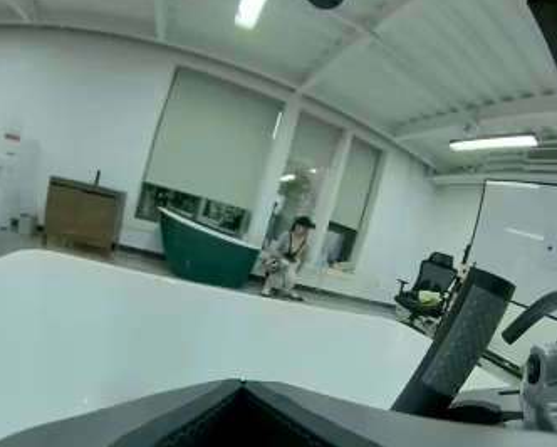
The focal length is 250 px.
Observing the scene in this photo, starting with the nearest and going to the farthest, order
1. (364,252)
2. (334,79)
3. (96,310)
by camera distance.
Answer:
(96,310), (334,79), (364,252)

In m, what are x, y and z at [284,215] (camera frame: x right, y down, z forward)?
(0.085, -0.109, 3.611)

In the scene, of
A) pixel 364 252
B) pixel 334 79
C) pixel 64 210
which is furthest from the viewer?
pixel 364 252

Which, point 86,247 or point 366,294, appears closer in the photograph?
point 86,247

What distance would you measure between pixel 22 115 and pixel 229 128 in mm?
2628

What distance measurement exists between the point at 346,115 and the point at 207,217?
2.56 meters

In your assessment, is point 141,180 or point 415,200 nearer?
point 141,180

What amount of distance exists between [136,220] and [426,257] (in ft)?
16.25

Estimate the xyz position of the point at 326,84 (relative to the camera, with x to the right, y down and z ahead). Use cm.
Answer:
(67.4, -187.0, 329.6)

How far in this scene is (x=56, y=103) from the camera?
2228 millimetres

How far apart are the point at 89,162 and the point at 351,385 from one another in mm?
3305

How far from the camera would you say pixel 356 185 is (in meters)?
4.03

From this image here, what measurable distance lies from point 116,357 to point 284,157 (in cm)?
322.8

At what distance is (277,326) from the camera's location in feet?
2.54

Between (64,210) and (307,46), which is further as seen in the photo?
(307,46)

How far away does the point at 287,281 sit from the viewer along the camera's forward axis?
290.2 cm

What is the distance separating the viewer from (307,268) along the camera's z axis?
371.8 cm

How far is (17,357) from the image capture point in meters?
0.35

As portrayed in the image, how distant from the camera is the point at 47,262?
1.629 ft

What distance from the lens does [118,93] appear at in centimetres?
255.3

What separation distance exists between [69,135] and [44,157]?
40.9cm

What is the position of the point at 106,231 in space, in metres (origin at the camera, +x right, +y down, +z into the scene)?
(-1.724, 0.037, 2.197)

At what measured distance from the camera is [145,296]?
2.001 ft
